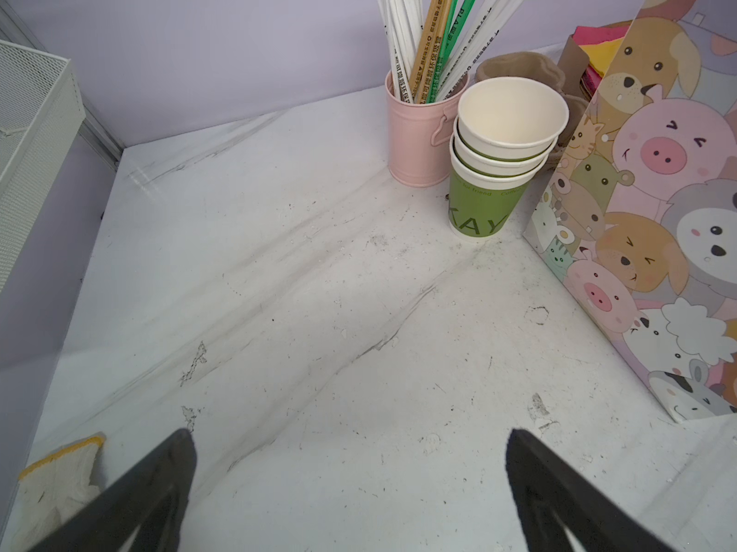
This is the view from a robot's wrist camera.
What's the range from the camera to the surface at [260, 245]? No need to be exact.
41 cm.
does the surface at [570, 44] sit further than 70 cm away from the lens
No.
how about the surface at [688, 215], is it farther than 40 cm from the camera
No.
